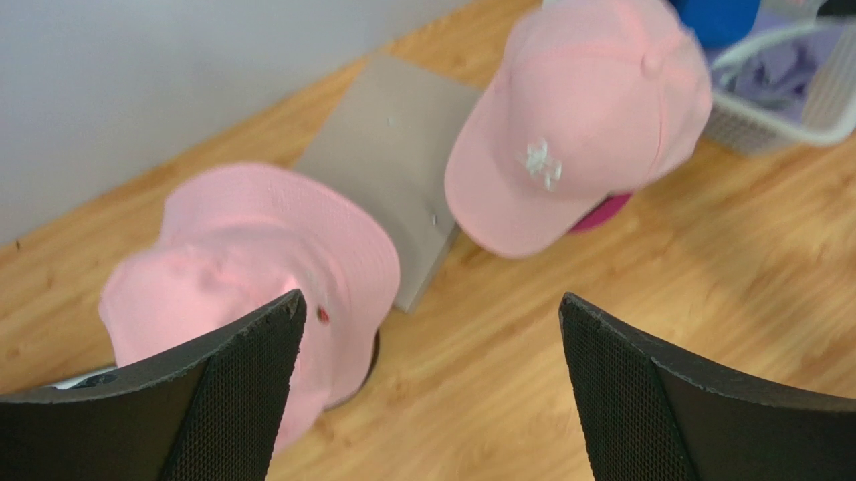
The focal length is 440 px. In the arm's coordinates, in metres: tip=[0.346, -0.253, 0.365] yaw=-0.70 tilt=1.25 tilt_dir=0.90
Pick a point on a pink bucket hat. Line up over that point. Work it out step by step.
Pink bucket hat: pixel (251, 256)
Going straight down, the gripper lands at: (457, 377)
Offset right in the picture ≈ -0.132 m
Offset up in the picture ≈ 0.060 m
Picture right, in the arm's axes = (cos(yaw), sin(yaw)) = (cos(-0.70), sin(-0.70)) = (0.765, -0.644)
Picture up, in the arm's axes = (-sin(yaw), cos(yaw)) = (0.644, 0.765)
Move = offset right × picture right + offset up × picture up = -0.132 × (0.765, -0.644) + 0.060 × (0.644, 0.765) = (-0.062, 0.131) m
Target = tip + move = (0.346, -0.253) + (-0.062, 0.131) = (0.284, -0.122) m
Length of the move = √((-0.062)² + 0.131²) = 0.145 m
Lined up to begin with (within 0.02 m)? 0.145 ≥ 0.02, so no
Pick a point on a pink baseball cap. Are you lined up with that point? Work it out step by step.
Pink baseball cap: pixel (588, 110)
Going straight down, the gripper lands at: (457, 377)
Offset right in the picture ≈ 0.103 m
Offset up in the picture ≈ 0.171 m
Picture right, in the arm's axes = (cos(yaw), sin(yaw)) = (cos(-0.70), sin(-0.70)) = (0.765, -0.644)
Picture up, in the arm's axes = (-sin(yaw), cos(yaw)) = (0.644, 0.765)
Move = offset right × picture right + offset up × picture up = 0.103 × (0.765, -0.644) + 0.171 × (0.644, 0.765) = (0.189, 0.064) m
Target = tip + move = (0.346, -0.253) + (0.189, 0.064) = (0.535, -0.189) m
Length of the move = √(0.189² + 0.064²) = 0.200 m
Lined up (within 0.02 m)? 0.200 ≥ 0.02, so no
